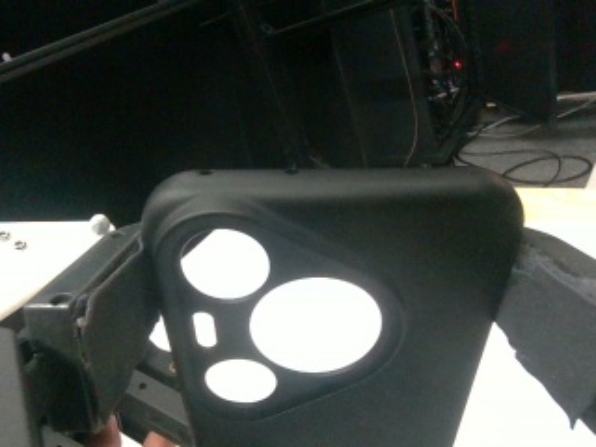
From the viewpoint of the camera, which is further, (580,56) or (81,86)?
(580,56)

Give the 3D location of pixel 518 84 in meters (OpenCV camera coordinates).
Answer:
(0.902, -0.569, 1.680)

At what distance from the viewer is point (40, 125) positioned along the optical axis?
97.0cm

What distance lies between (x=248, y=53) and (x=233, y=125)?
0.258 meters

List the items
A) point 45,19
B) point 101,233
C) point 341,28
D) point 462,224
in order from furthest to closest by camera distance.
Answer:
point 341,28 > point 45,19 > point 101,233 > point 462,224

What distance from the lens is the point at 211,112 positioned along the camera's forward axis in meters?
1.388

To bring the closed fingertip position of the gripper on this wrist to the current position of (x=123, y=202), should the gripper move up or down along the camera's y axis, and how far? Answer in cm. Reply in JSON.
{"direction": "up", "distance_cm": 6.9}

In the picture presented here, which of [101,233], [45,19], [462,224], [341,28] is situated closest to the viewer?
[462,224]

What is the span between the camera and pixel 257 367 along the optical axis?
0.303ft

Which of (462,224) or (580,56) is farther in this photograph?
(580,56)

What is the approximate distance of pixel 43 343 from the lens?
6.5 centimetres

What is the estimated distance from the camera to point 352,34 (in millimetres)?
1360

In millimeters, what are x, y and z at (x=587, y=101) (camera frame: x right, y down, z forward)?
(1262, -533, 1801)

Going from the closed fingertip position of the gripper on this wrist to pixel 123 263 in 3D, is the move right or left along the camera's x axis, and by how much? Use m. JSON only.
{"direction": "left", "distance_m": 0.038}

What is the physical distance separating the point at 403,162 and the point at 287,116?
518 mm

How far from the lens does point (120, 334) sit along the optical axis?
0.076 meters

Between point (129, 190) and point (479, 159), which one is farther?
point (479, 159)

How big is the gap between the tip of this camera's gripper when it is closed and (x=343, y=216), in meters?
0.034

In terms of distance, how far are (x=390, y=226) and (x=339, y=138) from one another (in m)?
1.560

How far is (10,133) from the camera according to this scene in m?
0.923

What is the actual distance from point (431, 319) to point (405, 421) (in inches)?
1.18

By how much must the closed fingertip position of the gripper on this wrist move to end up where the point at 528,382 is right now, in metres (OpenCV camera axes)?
(0.153, 0.103, 0.169)

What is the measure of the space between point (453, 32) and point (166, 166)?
144.0 cm

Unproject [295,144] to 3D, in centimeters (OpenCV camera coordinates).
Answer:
(-1.2, -31.2, 159.5)

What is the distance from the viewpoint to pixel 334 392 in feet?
0.312

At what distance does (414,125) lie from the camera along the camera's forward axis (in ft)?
5.103

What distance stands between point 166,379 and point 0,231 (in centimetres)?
8.1
